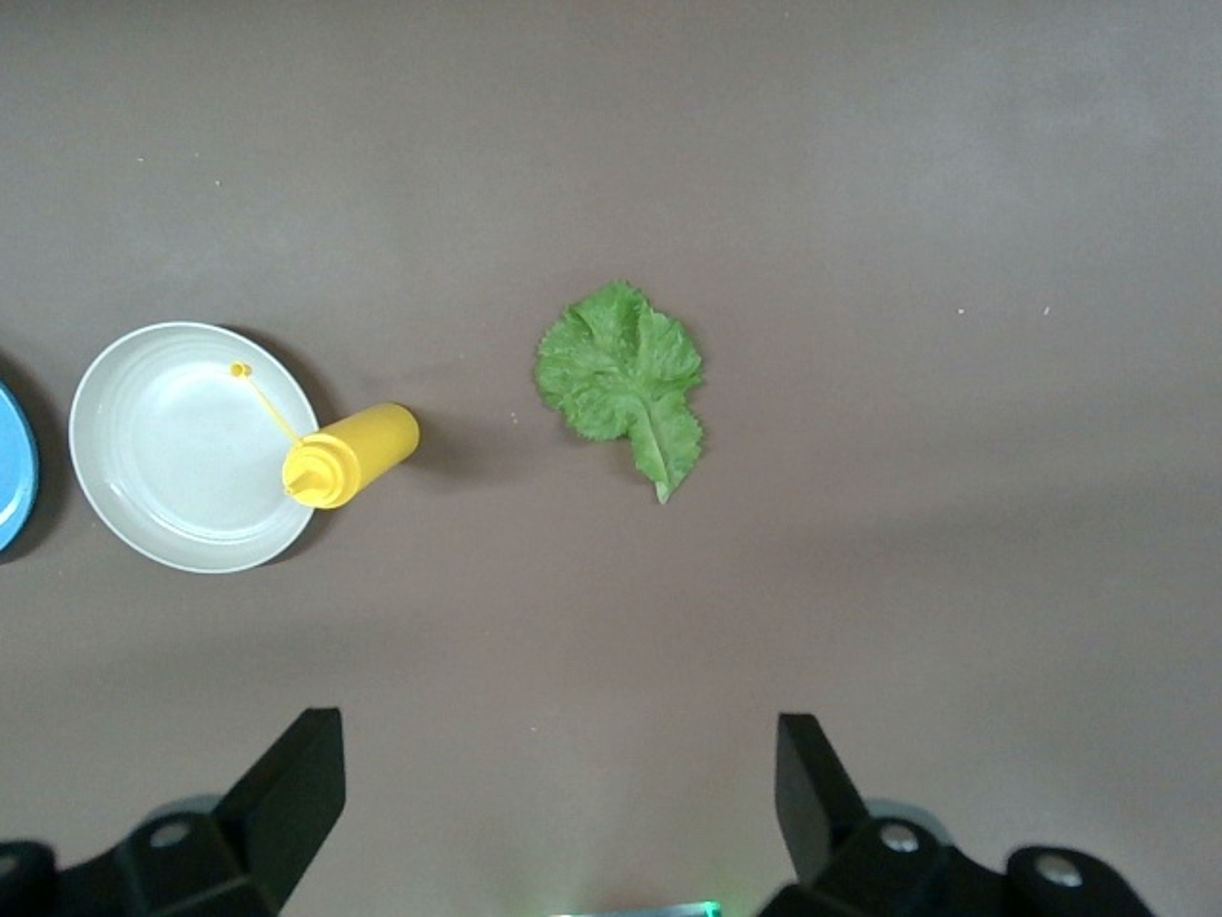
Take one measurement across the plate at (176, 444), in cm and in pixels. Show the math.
Real span ≈ 19.9 cm
Opposite edges: (186, 569), (197, 323)
Span in pixels = √((197 − 186)² + (569 − 323)²) = 246 px
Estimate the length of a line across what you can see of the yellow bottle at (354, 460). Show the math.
Real span ≈ 4.6 cm
Opposite edges: (328, 425), (372, 483)
Span in pixels = √((372 − 328)² + (483 − 425)²) = 73 px
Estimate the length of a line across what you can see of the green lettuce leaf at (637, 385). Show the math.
Real span ≈ 14.2 cm
Opposite edges: (559, 321), (702, 439)
Span in pixels = √((702 − 559)² + (439 − 321)²) = 185 px
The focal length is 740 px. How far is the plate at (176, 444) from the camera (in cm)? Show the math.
Depth = focal length × real span / span in pixels = 740 × 19.9 / 246 = 59.9 cm
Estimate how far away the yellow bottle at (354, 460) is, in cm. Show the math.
Depth = focal length × real span / span in pixels = 740 × 4.6 / 73 = 46.6 cm
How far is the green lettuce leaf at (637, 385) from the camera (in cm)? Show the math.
Depth = focal length × real span / span in pixels = 740 × 14.2 / 185 = 56.8 cm
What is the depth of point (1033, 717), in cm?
63.0
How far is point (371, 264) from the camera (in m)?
0.56
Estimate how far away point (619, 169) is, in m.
0.55
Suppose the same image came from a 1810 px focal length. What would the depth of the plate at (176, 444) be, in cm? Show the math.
Depth = focal length × real span / span in pixels = 1810 × 19.9 / 246 = 146.4 cm
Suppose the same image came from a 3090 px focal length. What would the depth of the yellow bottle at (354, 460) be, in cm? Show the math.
Depth = focal length × real span / span in pixels = 3090 × 4.6 / 73 = 194.7 cm
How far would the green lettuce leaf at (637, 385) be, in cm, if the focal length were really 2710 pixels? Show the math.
Depth = focal length × real span / span in pixels = 2710 × 14.2 / 185 = 208.0 cm
